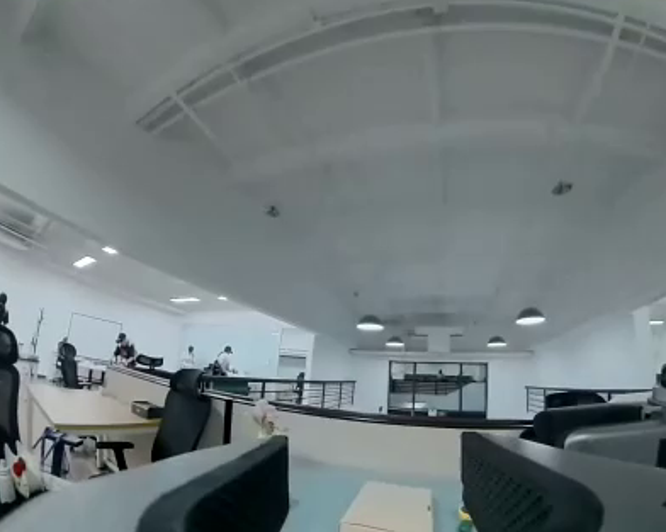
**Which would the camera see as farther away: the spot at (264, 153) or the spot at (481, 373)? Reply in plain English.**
Between the spot at (481, 373) and the spot at (264, 153), the one that lies farther from the camera is the spot at (481, 373).

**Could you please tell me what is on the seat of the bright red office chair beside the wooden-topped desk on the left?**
The office chair beside that desk is actually black, not bright red.

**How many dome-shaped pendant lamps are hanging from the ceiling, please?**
There are four dome-shaped pendant lamps.

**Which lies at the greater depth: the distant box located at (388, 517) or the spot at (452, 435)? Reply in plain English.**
Of the distant box located at (388, 517) and the spot at (452, 435), the more remote from the camera is the spot at (452, 435).

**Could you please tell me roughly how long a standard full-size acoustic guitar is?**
About one metre long.

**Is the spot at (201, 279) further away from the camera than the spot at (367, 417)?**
yep

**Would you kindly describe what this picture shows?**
It shows a wide-angle view of a bright, white-walled office with desks, black chairs, dark railings and a few people in the background, with two dark gripper-like parts at the bottom edge.

